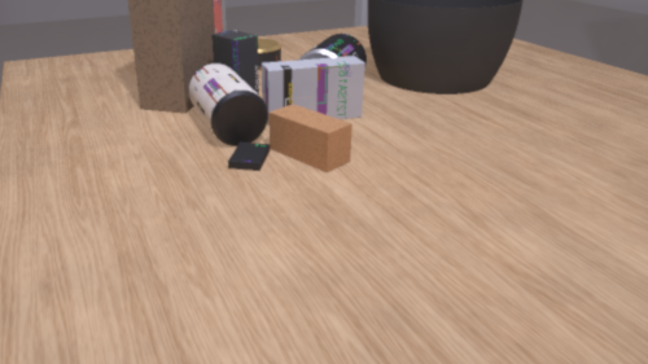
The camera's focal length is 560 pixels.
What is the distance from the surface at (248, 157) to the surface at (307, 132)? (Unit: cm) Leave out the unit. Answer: 6.7
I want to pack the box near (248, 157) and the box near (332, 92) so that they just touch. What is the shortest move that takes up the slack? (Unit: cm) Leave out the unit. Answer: 7.2
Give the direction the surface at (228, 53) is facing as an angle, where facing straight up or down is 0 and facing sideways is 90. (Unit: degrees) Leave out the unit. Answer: 90
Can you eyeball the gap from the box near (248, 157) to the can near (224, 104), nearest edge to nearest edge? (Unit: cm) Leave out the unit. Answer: 0.4
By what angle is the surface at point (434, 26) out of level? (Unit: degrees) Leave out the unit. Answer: 87
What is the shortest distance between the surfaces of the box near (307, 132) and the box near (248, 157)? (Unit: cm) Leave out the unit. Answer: 0.5
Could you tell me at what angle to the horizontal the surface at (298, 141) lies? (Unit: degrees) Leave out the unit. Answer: 90
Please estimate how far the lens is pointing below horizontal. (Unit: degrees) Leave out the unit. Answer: 27
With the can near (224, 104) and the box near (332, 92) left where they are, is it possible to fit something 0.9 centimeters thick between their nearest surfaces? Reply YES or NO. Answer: YES
